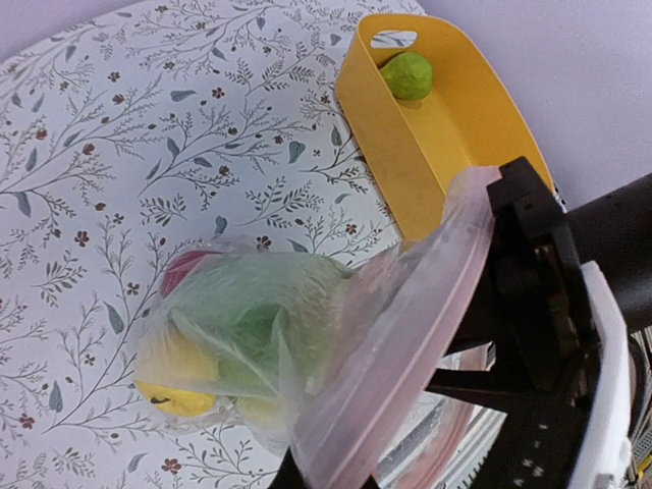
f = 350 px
1. Estimate the distance between the camera and the spot at 328,58. Round it.
~0.47 metres
2. How much further from the lens than the spot at 292,459 is the spot at 99,359? Round it.
~0.22 metres
3. In this picture, how far from the camera is the spot at 573,269? Round it.
~0.08 metres
4. Distance of the spot at 428,400 from camera < 0.2 metres?
no
5. Estimate the camera's range to the spot at 101,379. Round it.
~0.28 metres
